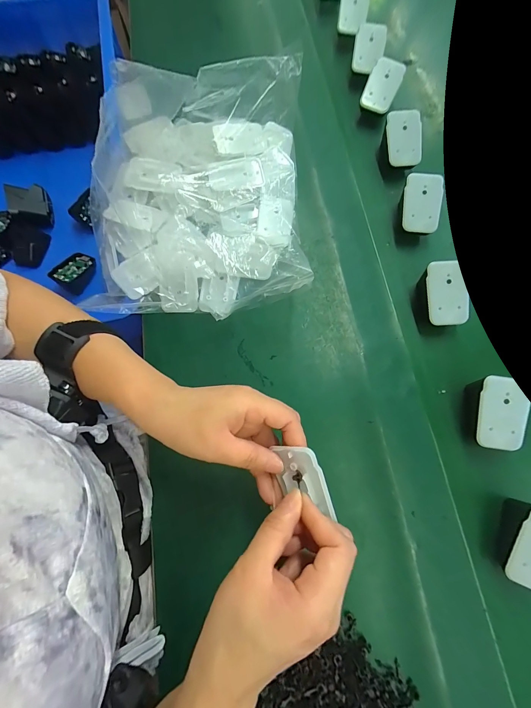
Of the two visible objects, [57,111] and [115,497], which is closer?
[115,497]

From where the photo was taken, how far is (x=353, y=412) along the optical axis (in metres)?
0.305

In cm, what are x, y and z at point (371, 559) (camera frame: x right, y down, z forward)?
(10.1, 19.4, 27.1)

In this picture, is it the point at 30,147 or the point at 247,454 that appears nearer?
the point at 247,454

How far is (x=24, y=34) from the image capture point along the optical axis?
477 millimetres

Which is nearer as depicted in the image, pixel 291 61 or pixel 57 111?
pixel 291 61

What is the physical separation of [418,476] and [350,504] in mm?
74

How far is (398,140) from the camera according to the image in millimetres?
357

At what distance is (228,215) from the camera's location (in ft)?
1.163

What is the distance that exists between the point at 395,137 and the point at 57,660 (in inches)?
21.17

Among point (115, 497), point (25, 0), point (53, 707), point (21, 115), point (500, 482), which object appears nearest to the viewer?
point (53, 707)

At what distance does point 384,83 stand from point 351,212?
0.178m

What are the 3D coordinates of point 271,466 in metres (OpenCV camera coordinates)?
(0.005, 0.086, 0.219)

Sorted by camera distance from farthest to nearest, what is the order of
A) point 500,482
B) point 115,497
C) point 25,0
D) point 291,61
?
point 25,0 → point 291,61 → point 500,482 → point 115,497

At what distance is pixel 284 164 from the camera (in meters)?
0.362

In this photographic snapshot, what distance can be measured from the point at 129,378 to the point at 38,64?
63.9 centimetres

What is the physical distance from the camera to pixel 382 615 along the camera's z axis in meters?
0.261

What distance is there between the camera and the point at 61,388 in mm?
239

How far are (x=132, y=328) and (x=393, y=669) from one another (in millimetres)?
417

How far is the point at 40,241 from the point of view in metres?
0.489

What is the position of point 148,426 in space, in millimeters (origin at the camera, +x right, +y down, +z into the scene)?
(-86, 53, 209)

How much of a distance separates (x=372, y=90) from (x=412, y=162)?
11.3 centimetres

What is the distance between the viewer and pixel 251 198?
0.352 meters
